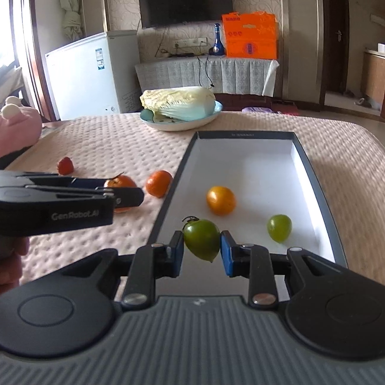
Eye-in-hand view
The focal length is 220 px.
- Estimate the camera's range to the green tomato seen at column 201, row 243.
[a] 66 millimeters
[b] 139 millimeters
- b
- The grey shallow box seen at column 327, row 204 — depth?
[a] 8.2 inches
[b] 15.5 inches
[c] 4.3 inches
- a
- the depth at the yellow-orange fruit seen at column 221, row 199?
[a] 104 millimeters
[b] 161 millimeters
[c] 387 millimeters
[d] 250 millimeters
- d
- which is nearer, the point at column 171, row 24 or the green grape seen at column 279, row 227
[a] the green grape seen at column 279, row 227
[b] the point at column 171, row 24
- a
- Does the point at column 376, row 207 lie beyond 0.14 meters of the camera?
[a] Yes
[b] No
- a
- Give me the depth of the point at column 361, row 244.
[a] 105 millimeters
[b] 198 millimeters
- b
